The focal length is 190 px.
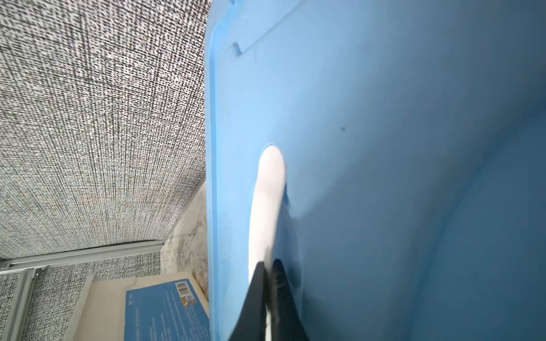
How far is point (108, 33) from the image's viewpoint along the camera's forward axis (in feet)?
0.641

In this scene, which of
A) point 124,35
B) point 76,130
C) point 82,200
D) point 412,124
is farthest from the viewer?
point 82,200

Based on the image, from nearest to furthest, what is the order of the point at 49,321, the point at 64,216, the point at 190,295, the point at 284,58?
1. the point at 284,58
2. the point at 190,295
3. the point at 64,216
4. the point at 49,321

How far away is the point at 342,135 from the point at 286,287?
5.9 centimetres

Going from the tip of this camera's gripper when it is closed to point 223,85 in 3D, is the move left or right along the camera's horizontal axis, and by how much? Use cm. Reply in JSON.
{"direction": "left", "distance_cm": 3.4}

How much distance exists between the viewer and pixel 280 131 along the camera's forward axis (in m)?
0.094

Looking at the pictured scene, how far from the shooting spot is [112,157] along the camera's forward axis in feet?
1.161

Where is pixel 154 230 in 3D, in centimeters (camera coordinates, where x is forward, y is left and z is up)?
(74.8, 43.1, -24.6)

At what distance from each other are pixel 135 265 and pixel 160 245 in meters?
0.109

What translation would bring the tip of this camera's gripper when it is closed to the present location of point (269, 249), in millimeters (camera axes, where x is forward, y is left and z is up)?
(-2, -3, 12)

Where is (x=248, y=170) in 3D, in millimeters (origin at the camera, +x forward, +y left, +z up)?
(125, 11, -4)

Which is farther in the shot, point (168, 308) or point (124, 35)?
point (168, 308)

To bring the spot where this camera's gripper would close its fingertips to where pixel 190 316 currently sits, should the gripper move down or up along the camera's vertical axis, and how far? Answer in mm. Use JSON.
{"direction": "down", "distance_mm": 161}

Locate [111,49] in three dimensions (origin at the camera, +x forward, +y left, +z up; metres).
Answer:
(0.208, 0.168, 0.117)

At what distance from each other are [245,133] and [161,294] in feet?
1.115

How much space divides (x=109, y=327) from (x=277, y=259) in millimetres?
301

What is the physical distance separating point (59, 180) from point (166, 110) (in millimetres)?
289

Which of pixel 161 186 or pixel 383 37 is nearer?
pixel 383 37

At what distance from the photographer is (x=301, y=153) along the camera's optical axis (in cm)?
8.4

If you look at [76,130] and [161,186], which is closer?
[76,130]

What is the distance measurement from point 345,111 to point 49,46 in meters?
0.294

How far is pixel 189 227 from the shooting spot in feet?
1.498

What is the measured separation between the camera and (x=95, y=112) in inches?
10.62

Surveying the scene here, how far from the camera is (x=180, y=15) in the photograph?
0.638 ft

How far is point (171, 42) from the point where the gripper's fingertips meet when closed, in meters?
0.237

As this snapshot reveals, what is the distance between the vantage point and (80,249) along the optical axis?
2.364 feet

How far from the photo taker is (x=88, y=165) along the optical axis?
35.6 centimetres
